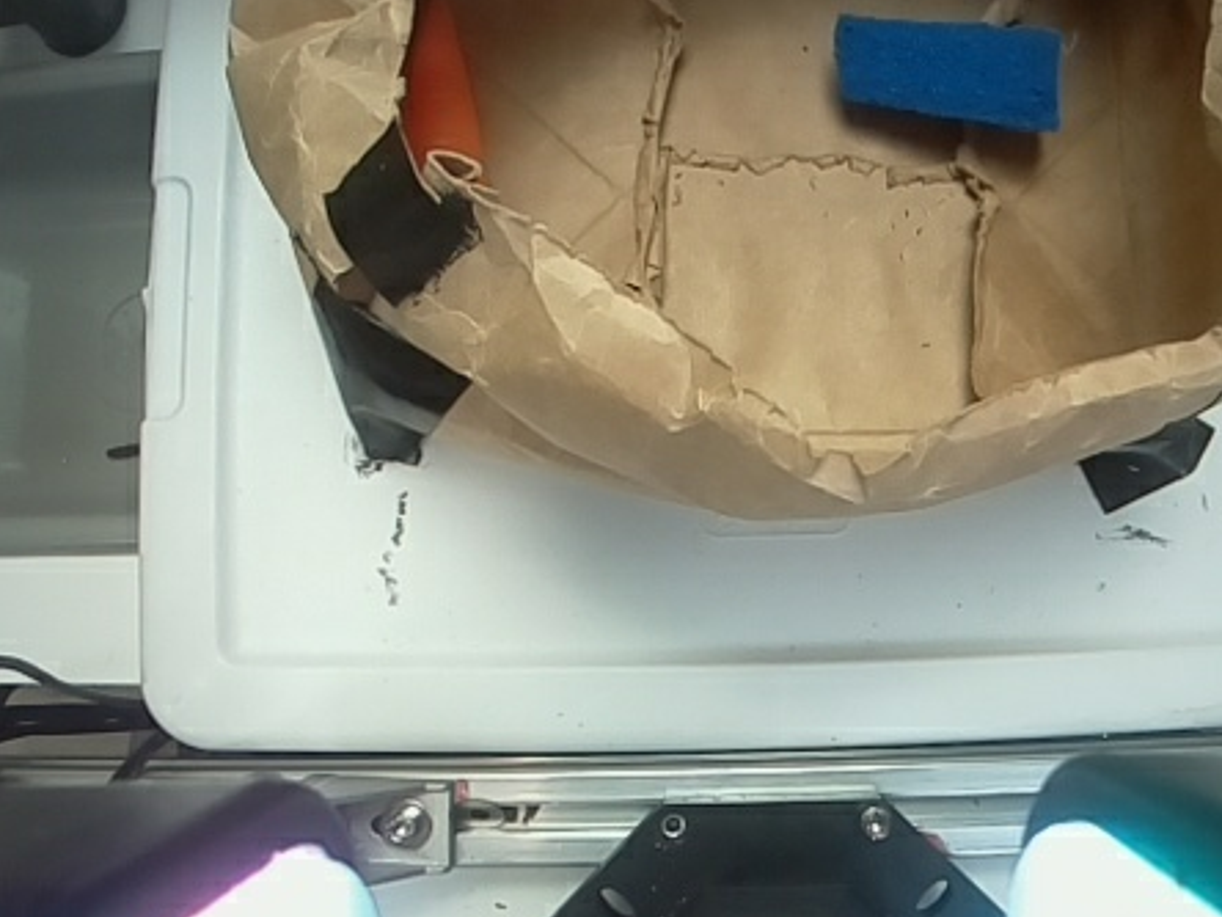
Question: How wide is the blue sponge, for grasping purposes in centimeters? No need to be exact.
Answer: 3 cm

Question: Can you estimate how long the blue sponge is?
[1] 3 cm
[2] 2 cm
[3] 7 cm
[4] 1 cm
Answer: [3] 7 cm

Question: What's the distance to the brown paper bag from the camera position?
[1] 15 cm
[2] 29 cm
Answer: [2] 29 cm

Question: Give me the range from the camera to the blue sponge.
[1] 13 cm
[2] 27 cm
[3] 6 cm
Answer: [2] 27 cm

